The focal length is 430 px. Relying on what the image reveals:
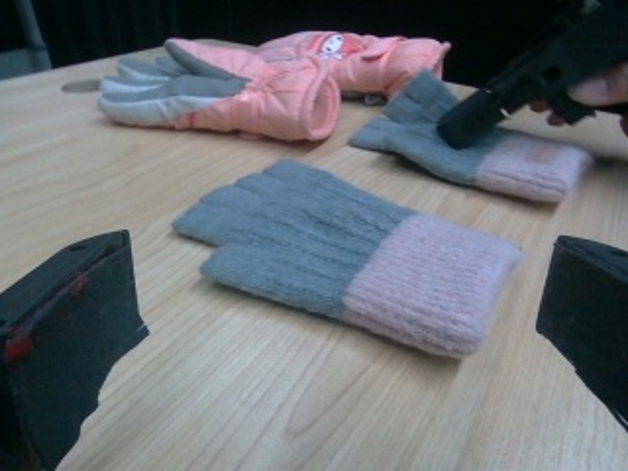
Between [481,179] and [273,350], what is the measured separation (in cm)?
17.8

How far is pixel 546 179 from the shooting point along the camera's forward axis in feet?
0.842

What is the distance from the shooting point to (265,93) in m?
0.307

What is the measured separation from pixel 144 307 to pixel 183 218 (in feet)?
0.184

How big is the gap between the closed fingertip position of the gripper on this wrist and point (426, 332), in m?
0.061

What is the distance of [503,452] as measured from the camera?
0.441 ft

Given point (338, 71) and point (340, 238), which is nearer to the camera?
point (340, 238)

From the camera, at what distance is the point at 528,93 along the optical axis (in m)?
0.260

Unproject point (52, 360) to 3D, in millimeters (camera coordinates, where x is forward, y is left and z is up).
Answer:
(65, 41, -19)

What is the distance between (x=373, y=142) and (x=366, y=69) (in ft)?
0.336

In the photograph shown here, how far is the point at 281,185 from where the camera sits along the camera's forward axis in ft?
0.814

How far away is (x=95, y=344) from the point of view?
0.250ft

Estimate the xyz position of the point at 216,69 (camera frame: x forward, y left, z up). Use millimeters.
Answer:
(341, 79, 134)

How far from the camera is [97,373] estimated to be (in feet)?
0.252

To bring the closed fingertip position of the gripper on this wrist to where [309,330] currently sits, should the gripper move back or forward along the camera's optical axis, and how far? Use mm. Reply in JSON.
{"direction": "forward", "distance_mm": 58}

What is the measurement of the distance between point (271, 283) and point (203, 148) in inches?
6.66

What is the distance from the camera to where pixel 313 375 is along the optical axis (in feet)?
0.507

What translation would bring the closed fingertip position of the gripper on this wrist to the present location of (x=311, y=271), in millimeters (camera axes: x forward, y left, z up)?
(69, 7, -8)

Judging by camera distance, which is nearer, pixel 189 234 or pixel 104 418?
pixel 104 418

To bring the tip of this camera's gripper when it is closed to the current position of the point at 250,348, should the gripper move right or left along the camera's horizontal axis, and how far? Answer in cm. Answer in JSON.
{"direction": "left", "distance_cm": 3.0}

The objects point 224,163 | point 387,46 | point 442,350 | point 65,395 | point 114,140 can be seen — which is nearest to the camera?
point 65,395

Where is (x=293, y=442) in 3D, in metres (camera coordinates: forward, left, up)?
(0.134, 0.007, -0.065)

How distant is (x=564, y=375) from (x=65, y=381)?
0.164 metres

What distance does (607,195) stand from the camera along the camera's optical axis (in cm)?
27.6

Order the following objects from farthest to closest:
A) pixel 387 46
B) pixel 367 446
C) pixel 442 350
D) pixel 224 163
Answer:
pixel 387 46 → pixel 224 163 → pixel 442 350 → pixel 367 446

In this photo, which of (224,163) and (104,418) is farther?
(224,163)
